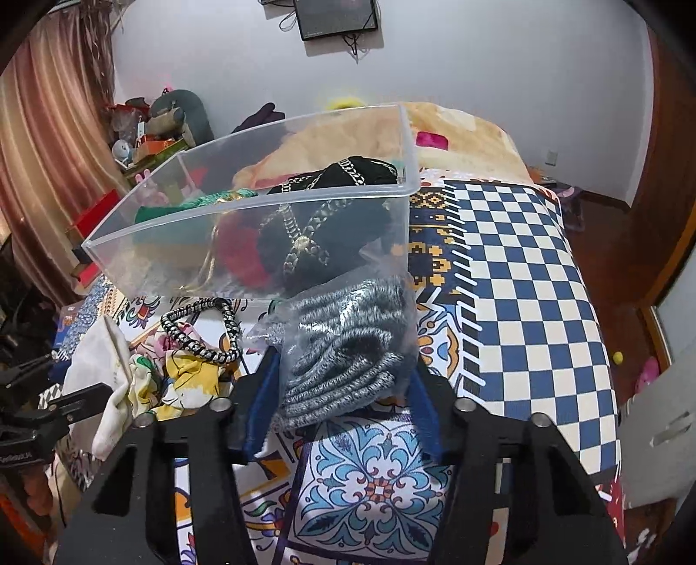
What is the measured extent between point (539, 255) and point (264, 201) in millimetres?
175

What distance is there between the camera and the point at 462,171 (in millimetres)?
474

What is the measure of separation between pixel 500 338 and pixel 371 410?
75 mm

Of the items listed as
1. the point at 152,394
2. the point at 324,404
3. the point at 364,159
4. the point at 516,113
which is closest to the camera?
the point at 324,404

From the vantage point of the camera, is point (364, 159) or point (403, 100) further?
point (403, 100)

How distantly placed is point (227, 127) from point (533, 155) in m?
1.960

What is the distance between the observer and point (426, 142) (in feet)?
1.901

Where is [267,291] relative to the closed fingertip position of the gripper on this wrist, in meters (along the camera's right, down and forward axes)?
(-0.045, -0.035, 0.030)

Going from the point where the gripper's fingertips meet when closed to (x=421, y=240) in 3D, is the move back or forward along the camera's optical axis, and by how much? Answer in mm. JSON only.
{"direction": "forward", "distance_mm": 49}

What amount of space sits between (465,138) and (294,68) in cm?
114.6

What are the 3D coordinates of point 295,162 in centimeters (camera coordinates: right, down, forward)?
(-4.4, -12.5, 24.3)

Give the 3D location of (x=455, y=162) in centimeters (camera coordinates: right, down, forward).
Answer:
(24.8, -27.1, 49.7)

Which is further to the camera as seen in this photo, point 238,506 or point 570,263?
point 570,263

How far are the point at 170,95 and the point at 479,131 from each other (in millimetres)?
1817

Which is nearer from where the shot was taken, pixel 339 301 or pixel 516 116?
pixel 339 301

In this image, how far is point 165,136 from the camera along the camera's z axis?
1.281 metres

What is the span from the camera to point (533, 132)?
1.076m

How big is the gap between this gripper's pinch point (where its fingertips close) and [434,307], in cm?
5.9

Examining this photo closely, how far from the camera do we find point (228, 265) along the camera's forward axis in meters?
0.143

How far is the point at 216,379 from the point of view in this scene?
0.122 meters

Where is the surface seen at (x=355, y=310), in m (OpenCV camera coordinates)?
(0.005, 0.008, 0.097)

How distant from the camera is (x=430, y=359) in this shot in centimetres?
12.4

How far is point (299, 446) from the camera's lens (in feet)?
0.344

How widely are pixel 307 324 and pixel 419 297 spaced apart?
0.073 m

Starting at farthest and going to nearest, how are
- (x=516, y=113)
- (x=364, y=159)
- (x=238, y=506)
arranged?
(x=516, y=113) → (x=364, y=159) → (x=238, y=506)

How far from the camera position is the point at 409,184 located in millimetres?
91

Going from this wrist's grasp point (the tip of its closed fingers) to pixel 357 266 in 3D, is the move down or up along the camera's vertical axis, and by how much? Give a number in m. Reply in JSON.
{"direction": "up", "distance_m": 0.047}
